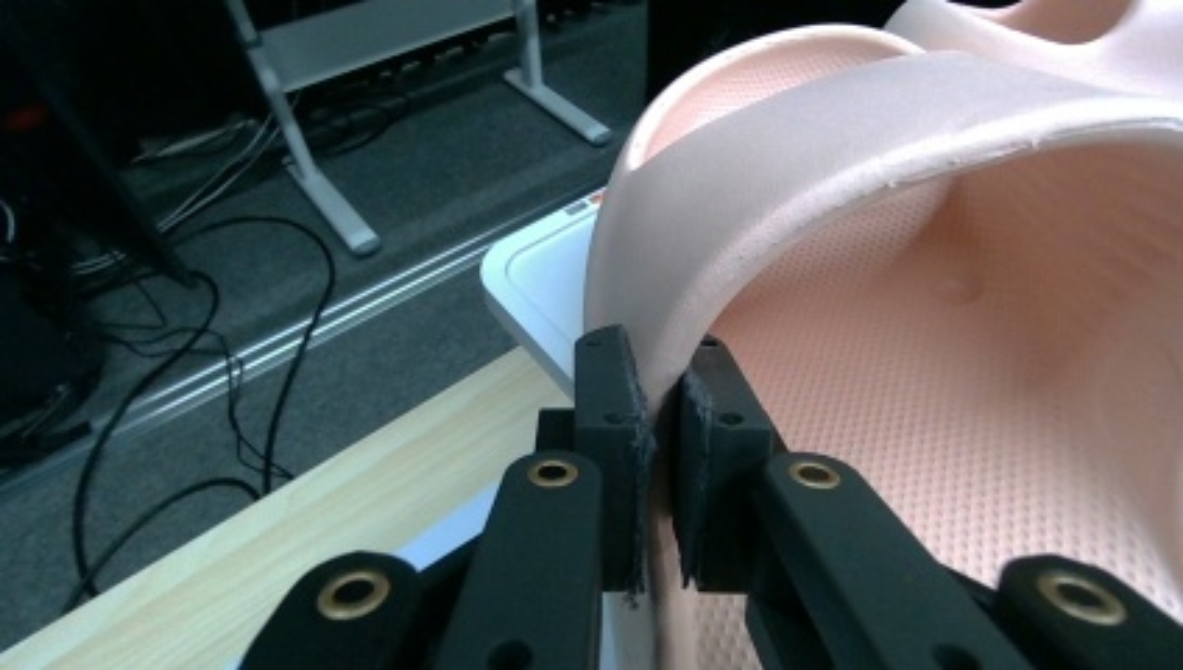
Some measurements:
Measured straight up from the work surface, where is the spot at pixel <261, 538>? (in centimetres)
0.0cm.

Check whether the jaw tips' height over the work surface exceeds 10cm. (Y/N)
Y.

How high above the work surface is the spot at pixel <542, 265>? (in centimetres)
18.9cm.

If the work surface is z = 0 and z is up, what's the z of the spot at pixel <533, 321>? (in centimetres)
18.8cm.

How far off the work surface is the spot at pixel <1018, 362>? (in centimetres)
19.5cm.

